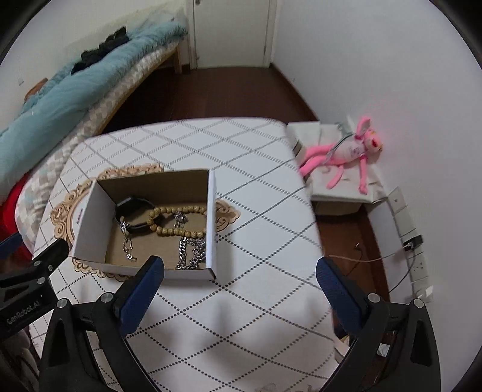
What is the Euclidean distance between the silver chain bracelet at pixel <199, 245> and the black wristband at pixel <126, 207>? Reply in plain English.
Around 12.4 cm, point to point.
